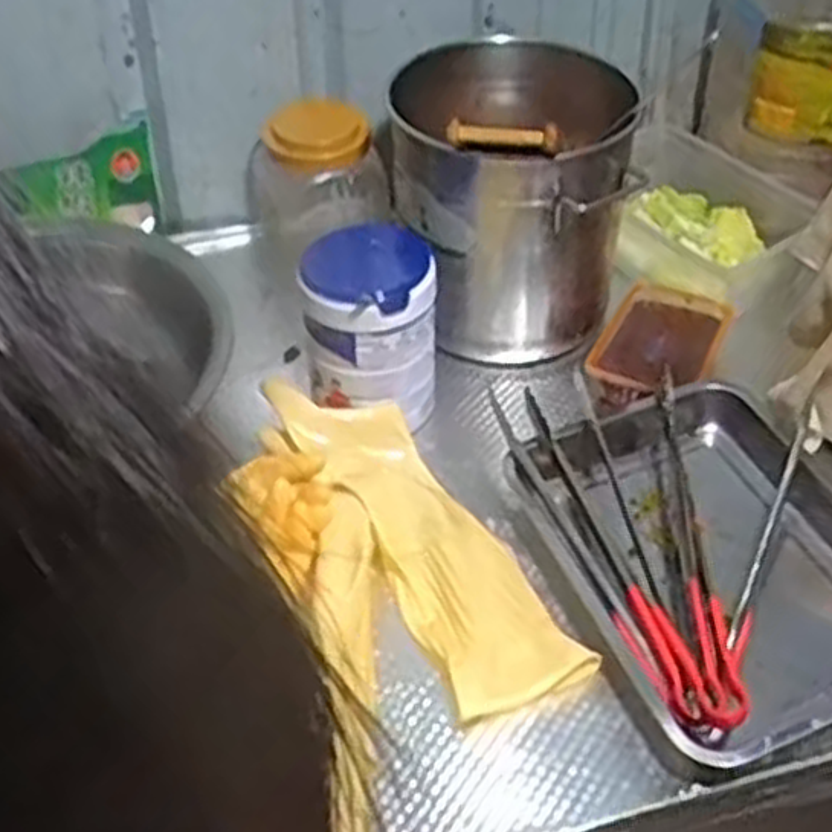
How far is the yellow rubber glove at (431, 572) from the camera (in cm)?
93.2
